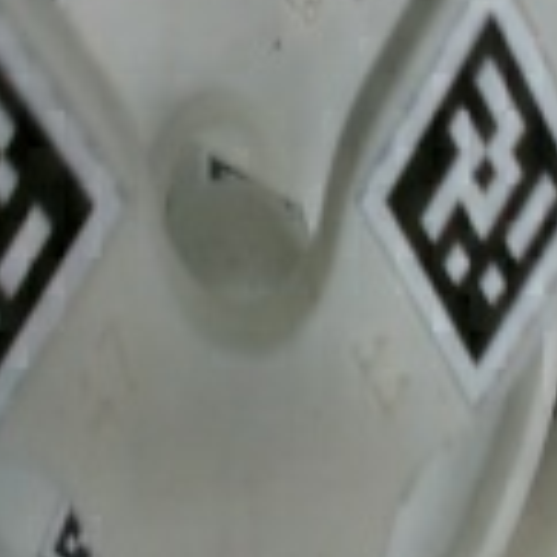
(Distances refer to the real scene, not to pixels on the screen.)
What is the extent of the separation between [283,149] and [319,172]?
1.1 centimetres

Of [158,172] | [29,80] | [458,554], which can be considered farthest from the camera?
[458,554]

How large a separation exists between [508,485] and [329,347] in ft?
0.45

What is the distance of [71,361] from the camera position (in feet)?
0.31

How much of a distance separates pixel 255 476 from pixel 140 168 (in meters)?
0.03

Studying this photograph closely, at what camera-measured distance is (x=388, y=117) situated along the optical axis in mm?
92

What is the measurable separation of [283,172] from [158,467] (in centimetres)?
10.9

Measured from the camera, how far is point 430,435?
0.10 metres

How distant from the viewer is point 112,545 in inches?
3.89

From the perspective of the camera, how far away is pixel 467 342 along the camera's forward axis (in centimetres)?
9.8

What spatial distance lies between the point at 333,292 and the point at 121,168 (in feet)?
0.09

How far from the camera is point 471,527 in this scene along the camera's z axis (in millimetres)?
222

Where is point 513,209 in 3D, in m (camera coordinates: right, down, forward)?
(0.031, -0.005, 0.095)

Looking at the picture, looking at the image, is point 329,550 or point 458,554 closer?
point 329,550

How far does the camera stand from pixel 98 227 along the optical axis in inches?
3.58

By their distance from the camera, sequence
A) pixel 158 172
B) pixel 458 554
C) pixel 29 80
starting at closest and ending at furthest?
pixel 29 80 < pixel 158 172 < pixel 458 554

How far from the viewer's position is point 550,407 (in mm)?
207

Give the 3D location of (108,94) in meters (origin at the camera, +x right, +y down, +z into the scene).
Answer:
(-0.021, -0.013, 0.094)

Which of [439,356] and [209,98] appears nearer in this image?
[439,356]

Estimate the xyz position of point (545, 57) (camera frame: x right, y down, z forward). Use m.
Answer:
(0.034, -0.016, 0.092)

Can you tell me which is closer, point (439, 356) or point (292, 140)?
point (439, 356)

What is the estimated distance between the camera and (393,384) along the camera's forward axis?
9.8cm
